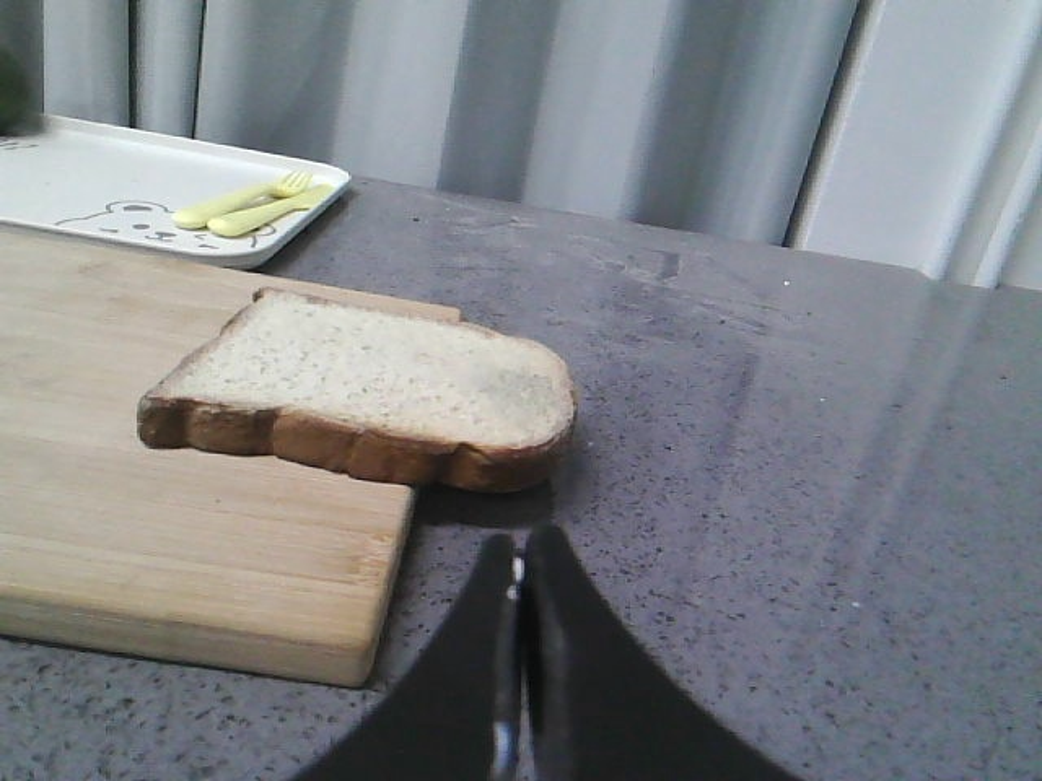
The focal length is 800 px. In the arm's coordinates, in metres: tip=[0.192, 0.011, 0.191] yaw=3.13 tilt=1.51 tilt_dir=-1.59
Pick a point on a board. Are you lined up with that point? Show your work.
Board: pixel (145, 537)
Where the gripper would land if lowered vertically: below the image
Error right in the image ≈ -0.095 m
Error up in the image ≈ 0.085 m
Image right, in the arm's axes = (cos(yaw), sin(yaw)) = (cos(3.13), sin(3.13)) = (-1.000, 0.012)
Image up, in the arm's axes = (-sin(yaw), cos(yaw)) = (-0.012, -1.000)
Move = error right × image right + error up × image up = -0.095 × (-1.000, 0.012) + 0.085 × (-0.012, -1.000) = (0.094, -0.086) m
New position = tip + move = (0.192, 0.011) + (0.094, -0.086) = (0.286, -0.075) m
Distance to move = √(0.094² + (-0.086)²) = 0.127 m
Lined up (within 0.02 m)? 0.127 ≥ 0.02, so no
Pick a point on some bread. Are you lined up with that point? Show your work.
Bread: pixel (370, 391)
Where the gripper would land if lowered vertically: below the image
Error right in the image ≈ -0.049 m
Error up in the image ≈ 0.159 m
Image right, in the arm's axes = (cos(yaw), sin(yaw)) = (cos(3.13), sin(3.13)) = (-1.000, 0.012)
Image up, in the arm's axes = (-sin(yaw), cos(yaw)) = (-0.012, -1.000)
Move = error right × image right + error up × image up = -0.049 × (-1.000, 0.012) + 0.159 × (-0.012, -1.000) = (0.047, -0.160) m
New position = tip + move = (0.192, 0.011) + (0.047, -0.160) = (0.239, -0.149) m
Distance to move = √(0.047² + (-0.160)²) = 0.167 m
Lined up (within 0.02 m)? 0.167 ≥ 0.02, so no
